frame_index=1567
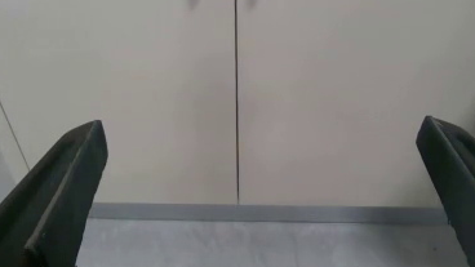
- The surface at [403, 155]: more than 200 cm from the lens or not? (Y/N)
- N
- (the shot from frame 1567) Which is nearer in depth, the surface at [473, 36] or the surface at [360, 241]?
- the surface at [473, 36]
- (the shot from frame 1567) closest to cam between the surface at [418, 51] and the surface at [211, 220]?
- the surface at [418, 51]
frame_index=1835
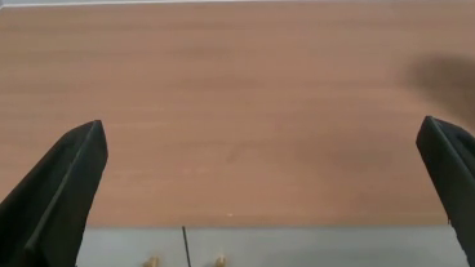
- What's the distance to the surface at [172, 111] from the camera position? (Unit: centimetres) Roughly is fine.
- 58 cm
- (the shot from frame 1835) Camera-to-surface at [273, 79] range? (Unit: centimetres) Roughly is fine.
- 65 cm
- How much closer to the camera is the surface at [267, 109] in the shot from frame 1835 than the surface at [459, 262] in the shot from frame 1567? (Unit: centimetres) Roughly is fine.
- 32 cm
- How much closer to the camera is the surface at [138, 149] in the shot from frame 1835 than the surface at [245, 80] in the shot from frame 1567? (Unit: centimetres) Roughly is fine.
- 19 cm
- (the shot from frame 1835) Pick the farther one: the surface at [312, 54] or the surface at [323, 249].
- the surface at [312, 54]
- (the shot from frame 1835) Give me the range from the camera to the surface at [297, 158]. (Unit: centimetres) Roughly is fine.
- 50 cm
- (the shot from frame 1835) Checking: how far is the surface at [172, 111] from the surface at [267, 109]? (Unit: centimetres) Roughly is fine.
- 13 cm
